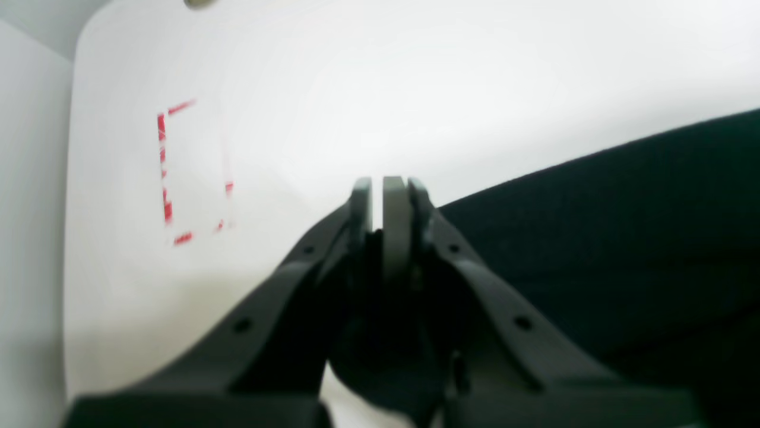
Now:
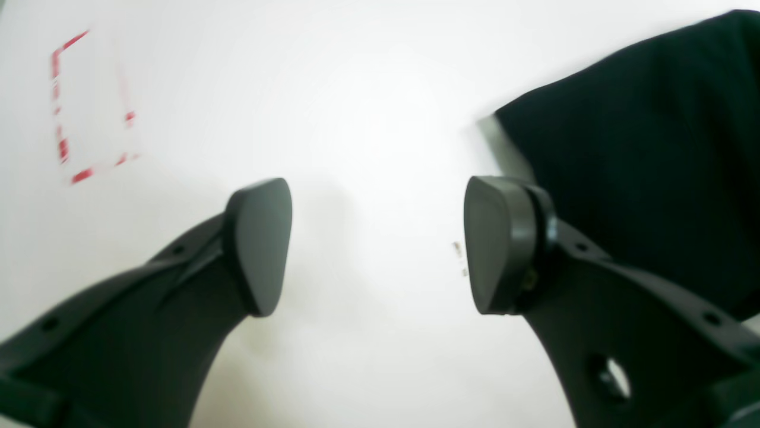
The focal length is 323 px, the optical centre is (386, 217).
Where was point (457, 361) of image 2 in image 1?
out of view
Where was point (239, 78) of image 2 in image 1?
[331, 160]
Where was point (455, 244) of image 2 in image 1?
hidden
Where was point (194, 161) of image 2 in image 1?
[287, 236]
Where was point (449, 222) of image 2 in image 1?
hidden
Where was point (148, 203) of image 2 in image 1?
[243, 271]
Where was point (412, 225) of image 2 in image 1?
hidden
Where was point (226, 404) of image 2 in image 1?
out of view
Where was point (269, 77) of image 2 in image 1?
[361, 161]
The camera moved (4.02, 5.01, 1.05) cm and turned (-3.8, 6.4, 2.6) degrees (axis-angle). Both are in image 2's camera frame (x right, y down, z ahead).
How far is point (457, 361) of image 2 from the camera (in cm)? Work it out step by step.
In image 1: out of view, so can't triangulate
Estimated depth ≈ 19.8 cm
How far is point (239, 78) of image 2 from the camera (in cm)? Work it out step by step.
In image 1: (331, 160)
Lens distortion: small
Corrected for the turn = (331, 160) rotated by (3.8, -6.4, -2.6) degrees = (289, 139)
Disparity in y = 139 − 78 = 61 px
Pixels from centre = 139 − 217 = -78 px
Depth = (focal length × move down − pixels from centre × move ahead) ÷ disparity = (323 × 5.01 − (-78) × 1.05) ÷ 61 = (1618.23 − (-81.9)) ÷ 61 = 1700.13 ÷ 61 = 27.9 cm
